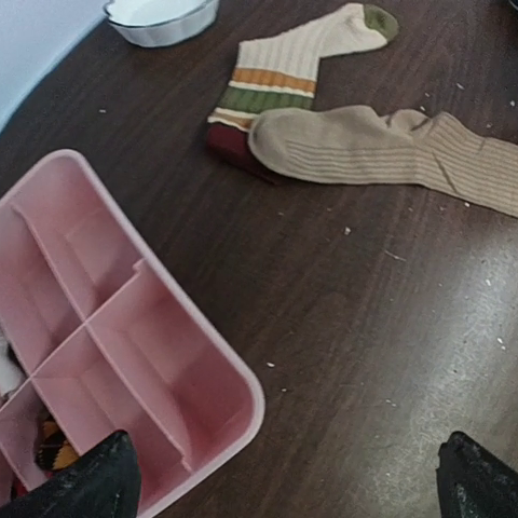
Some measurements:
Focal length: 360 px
Prompt: For a straight-on approach to the tan sock at [348, 145], what lateral and vertical repositioning does the gripper need first in meters? Format: JSON Count left and up as positive.
Response: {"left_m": -0.052, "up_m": 0.061}

Prompt: What's the camera depth reading for the tan sock at [348, 145] in meters? Format: JSON
Response: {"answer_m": 0.304}

